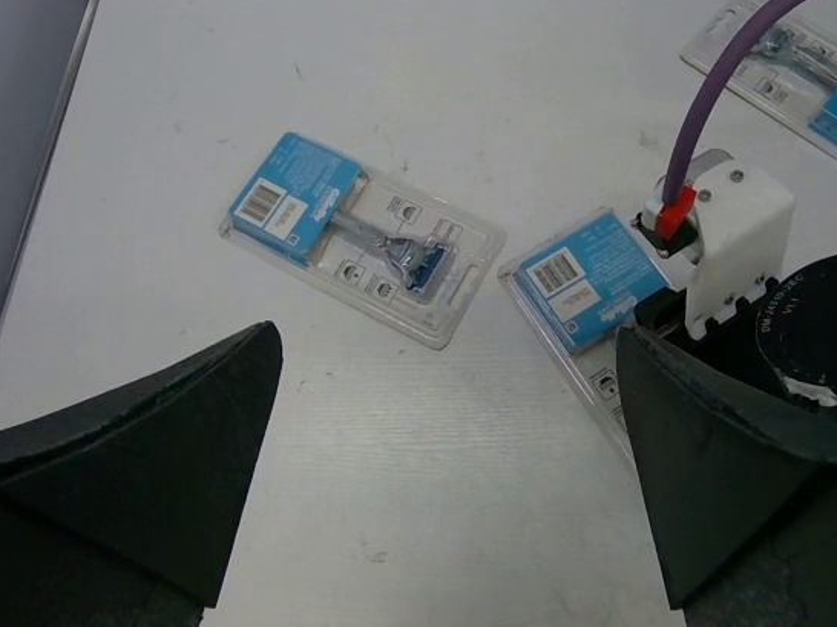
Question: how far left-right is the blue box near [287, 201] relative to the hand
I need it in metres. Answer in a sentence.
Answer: The side offset from the fingertips to the blue box near [287, 201] works out to 0.131 m to the left.

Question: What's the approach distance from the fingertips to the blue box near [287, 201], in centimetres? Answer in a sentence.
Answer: In the gripper's forward direction, the gap from the tips to the blue box near [287, 201] measures 22.9 cm.

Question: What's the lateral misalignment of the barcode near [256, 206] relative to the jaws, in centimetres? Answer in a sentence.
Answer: With respect to the gripper tips, the lateral displacement of the barcode near [256, 206] is 15.3 cm to the left.

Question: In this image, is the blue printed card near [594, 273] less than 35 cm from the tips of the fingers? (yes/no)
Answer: yes

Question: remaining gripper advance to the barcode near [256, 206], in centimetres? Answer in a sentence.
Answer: The forward offset of the barcode near [256, 206] from the gripper's fingertips along the gripper's axis is 22.5 cm.

